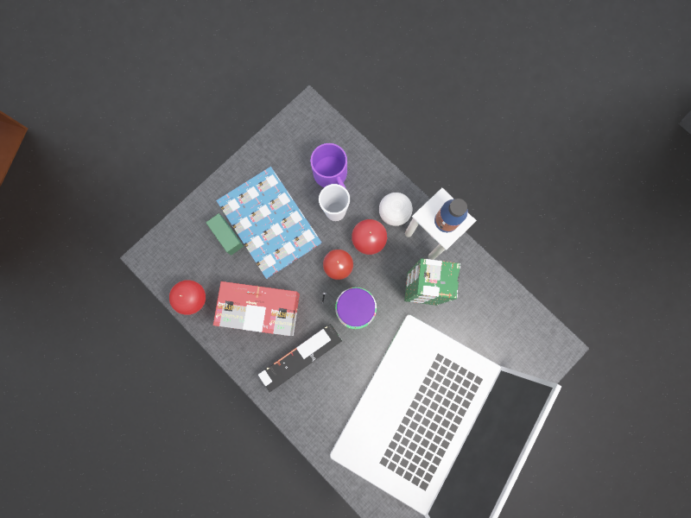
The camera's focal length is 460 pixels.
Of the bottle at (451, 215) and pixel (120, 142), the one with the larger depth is pixel (120, 142).
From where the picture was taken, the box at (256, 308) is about 98.2 centimetres away.
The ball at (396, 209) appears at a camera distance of 100.3 centimetres.
